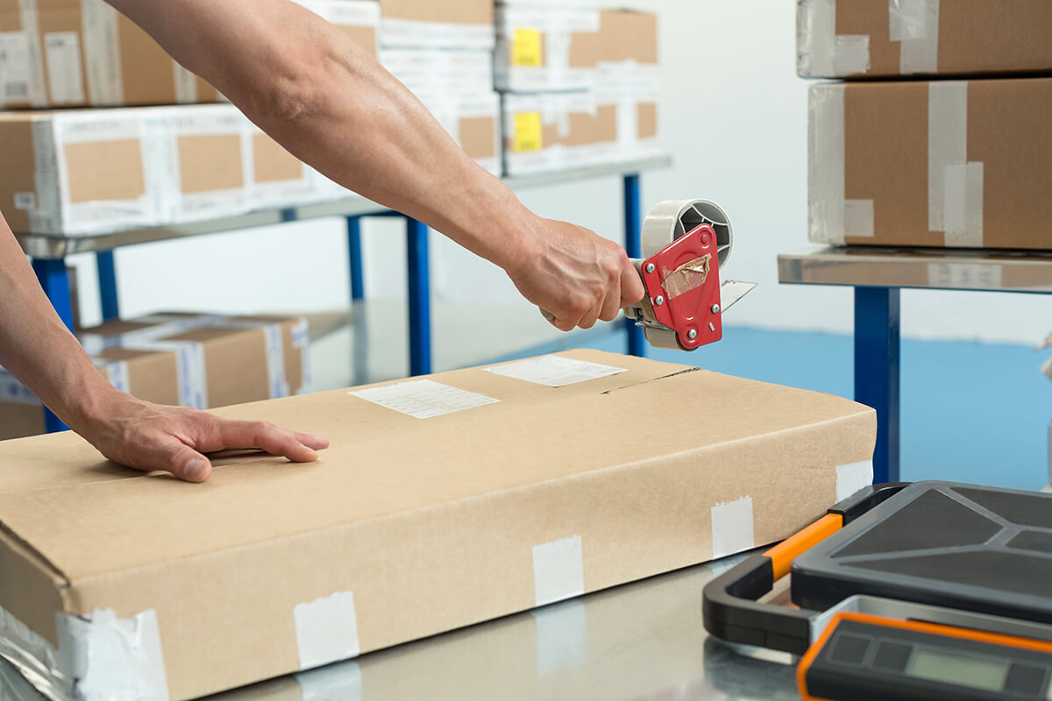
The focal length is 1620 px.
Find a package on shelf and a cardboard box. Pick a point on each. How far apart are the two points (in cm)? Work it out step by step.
Package on shelf: at (441, 69), depth ≈ 441.3 cm
Cardboard box: at (578, 130), depth ≈ 486.1 cm
Gap in the image plane ≈ 40.1 cm
Depth gap = 486.1 − 441.3 = 44.8 cm
Distance = √(gap in the image plane² + depth gap²) = √(40.1² + 44.8²) = 60.1 cm
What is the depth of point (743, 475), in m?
2.421
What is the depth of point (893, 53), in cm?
280.3
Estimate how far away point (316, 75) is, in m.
2.286
